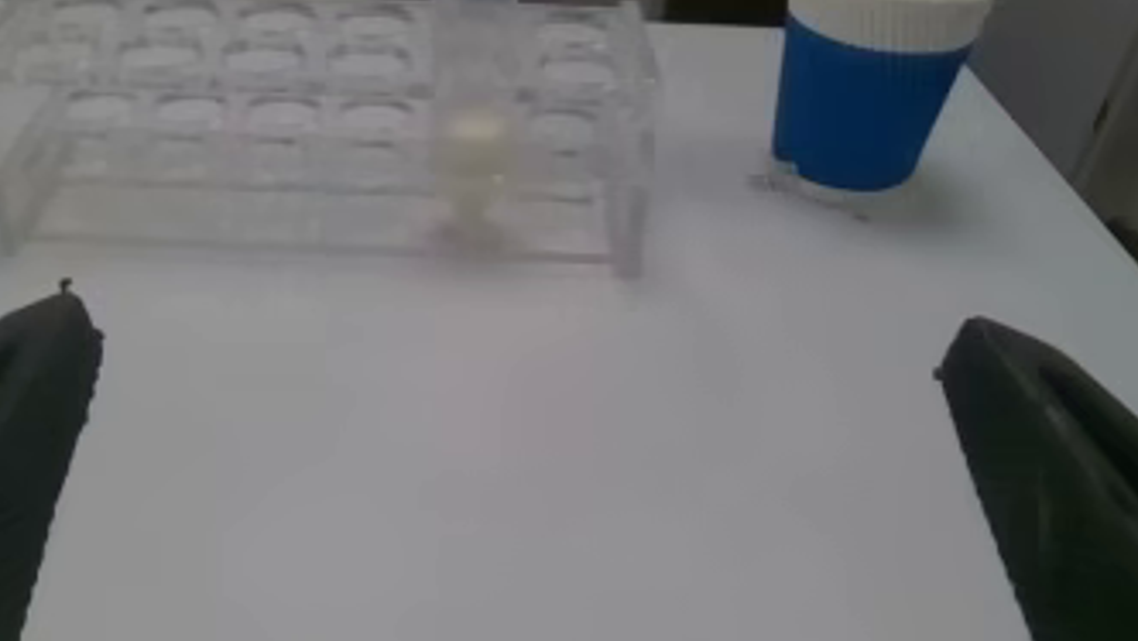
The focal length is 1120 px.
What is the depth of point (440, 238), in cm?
41.7
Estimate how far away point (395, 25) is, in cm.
42.1
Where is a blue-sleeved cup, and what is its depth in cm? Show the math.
Pixel: (889, 15)
Opposite edges: (782, 55), (959, 74)
Size in pixels = sqrt((959 - 782)**2 + (74 - 55)**2) = 178 px
Physical size ~ 6.6 cm
Depth = focal length * physical size / size in pixels = 1120 * 6.6 / 178 = 41.5 cm
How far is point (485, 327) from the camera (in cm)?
38.7
